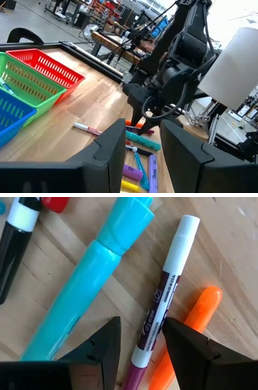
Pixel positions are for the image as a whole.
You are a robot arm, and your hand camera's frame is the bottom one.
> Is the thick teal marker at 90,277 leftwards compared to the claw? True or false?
true
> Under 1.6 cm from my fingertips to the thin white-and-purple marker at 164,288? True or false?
false
